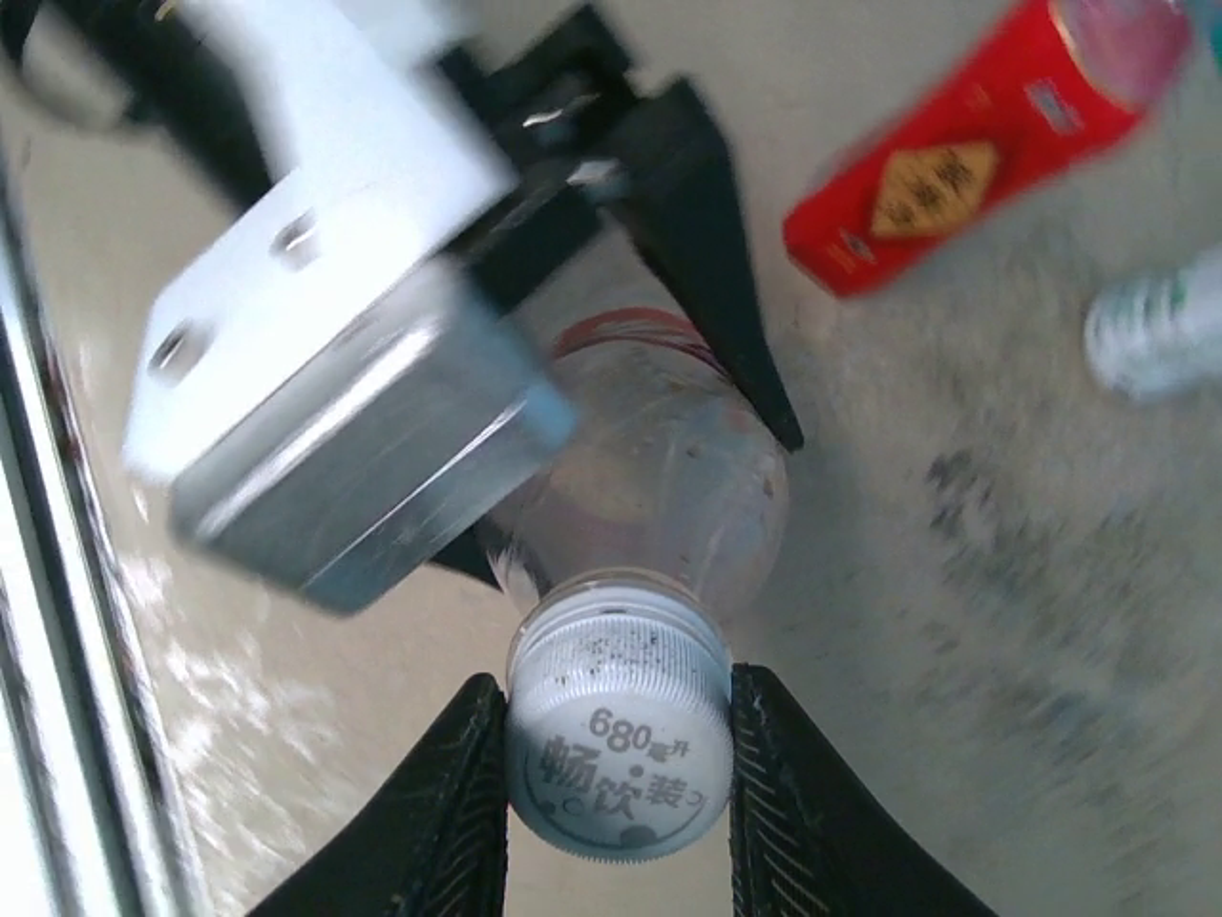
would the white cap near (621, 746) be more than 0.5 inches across Yep.
